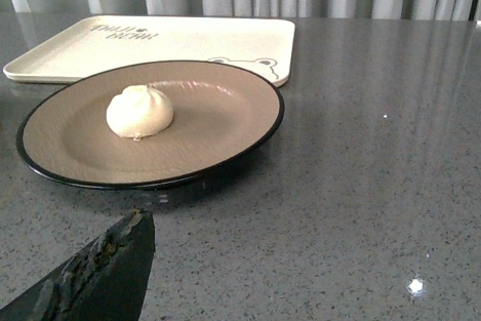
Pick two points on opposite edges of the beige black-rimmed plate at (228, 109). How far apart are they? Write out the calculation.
Physical size: about 21.7 cm
Edge pixels: (18, 144), (283, 106)
Apparent size = sqrt((283 - 18)^2 + (144 - 106)^2) = 268 px
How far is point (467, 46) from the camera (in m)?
0.651
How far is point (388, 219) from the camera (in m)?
0.313
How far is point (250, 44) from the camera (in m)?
0.643
